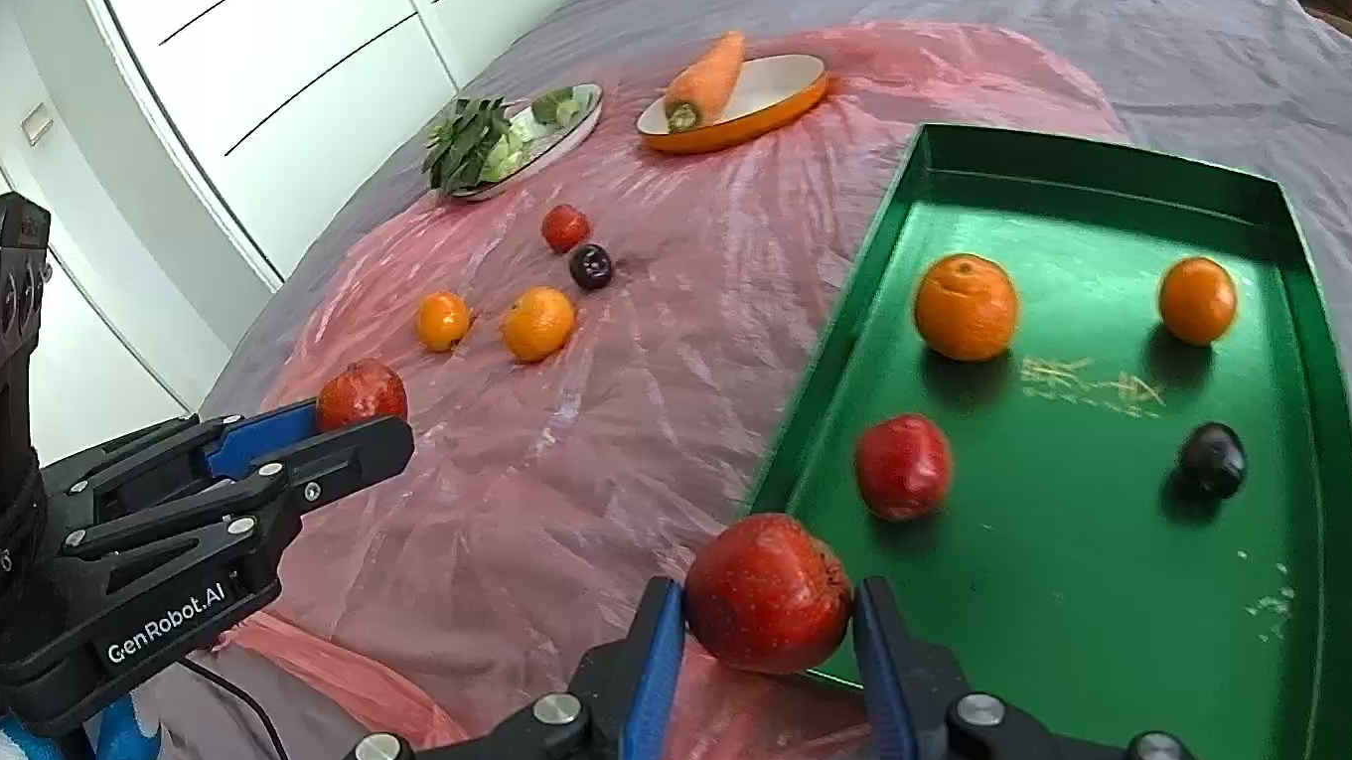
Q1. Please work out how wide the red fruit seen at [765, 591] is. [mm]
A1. Just about 32 mm.

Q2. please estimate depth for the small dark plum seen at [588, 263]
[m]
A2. Depth: 0.36 m.

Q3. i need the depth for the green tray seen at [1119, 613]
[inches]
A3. Around 7 in.

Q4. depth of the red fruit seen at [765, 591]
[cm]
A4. The red fruit seen at [765, 591] sits about 11 cm away.

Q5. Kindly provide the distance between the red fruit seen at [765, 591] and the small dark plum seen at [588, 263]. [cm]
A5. About 30 cm, straight-line.

